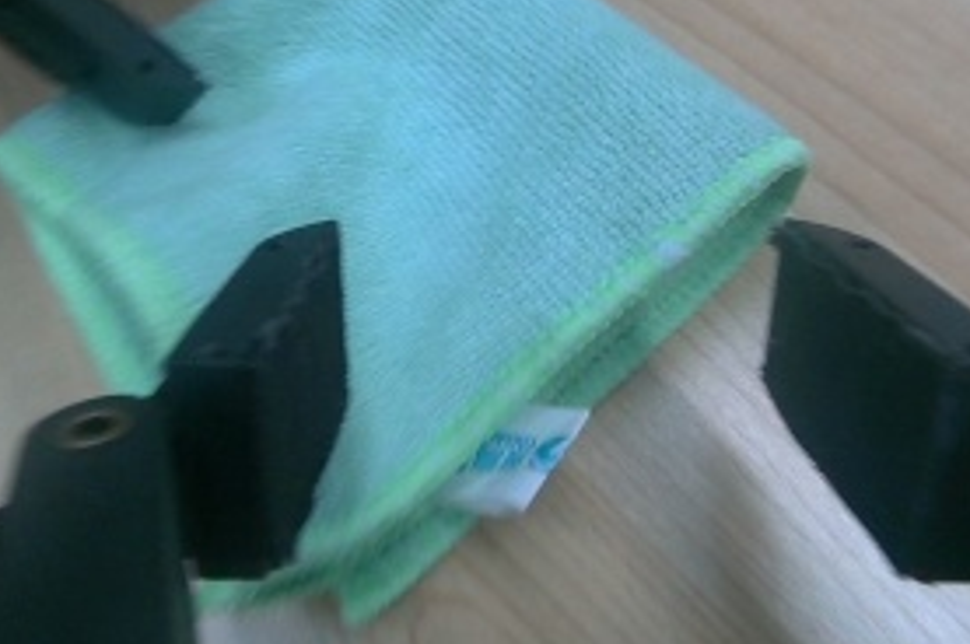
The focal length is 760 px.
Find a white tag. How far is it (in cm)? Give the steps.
Location: (495, 484)
Edges: (473, 510), (566, 406)
Span in the image = √((566 − 473)² + (510 − 406)²) = 140 px
Actual span ≈ 2.4 cm
Depth = focal length × actual span ÷ span in the image = 760 × 2.4 ÷ 140 = 13.0 cm
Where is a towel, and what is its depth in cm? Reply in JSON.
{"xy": [551, 183], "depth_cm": 14.4}
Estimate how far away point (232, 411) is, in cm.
6.9
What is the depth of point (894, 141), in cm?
15.9
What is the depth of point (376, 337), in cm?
13.6
